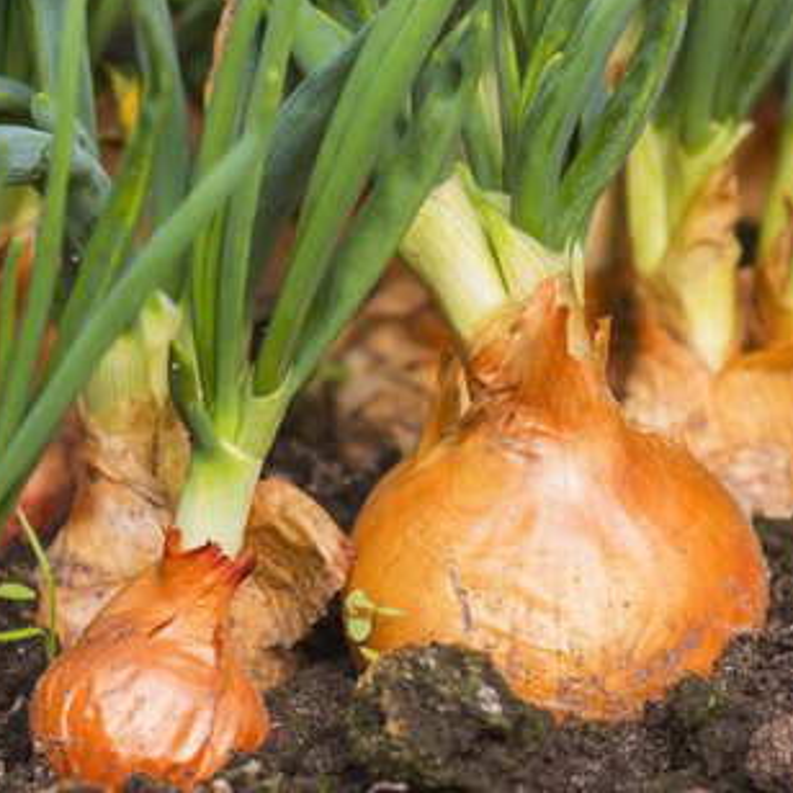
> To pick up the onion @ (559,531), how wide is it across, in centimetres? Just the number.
6.8
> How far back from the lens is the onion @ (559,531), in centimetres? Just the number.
32.9
